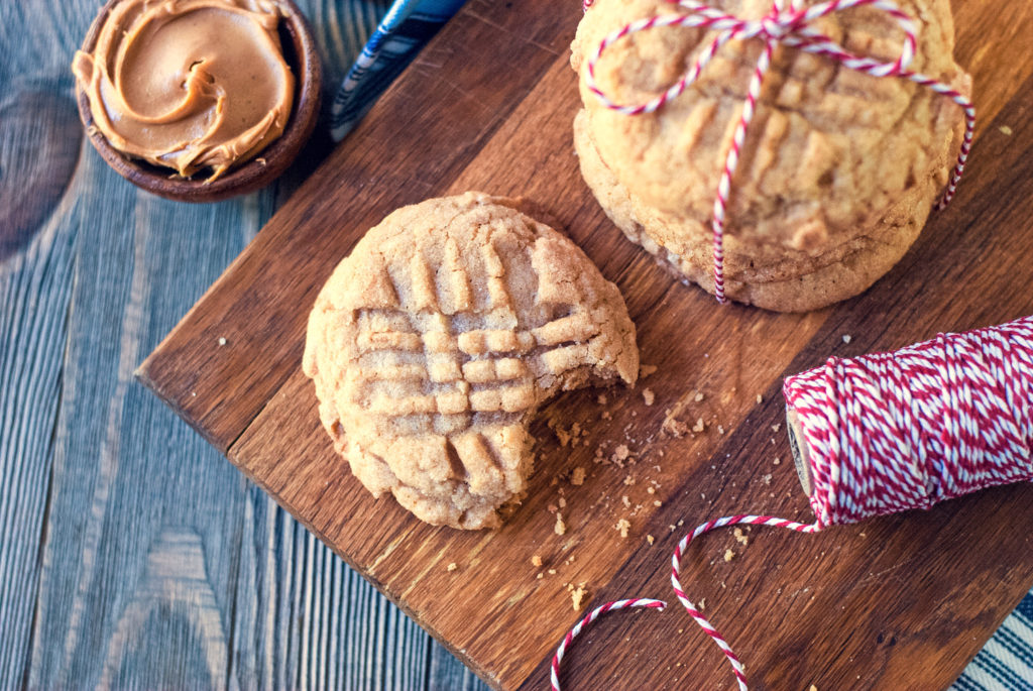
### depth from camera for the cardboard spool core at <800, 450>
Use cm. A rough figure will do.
It's roughly 29 cm from the lens.

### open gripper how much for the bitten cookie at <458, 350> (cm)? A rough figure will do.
7 cm

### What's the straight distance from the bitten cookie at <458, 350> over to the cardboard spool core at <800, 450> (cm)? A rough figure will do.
~8 cm

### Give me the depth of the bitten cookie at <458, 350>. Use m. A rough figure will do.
The bitten cookie at <458, 350> sits about 0.30 m away.

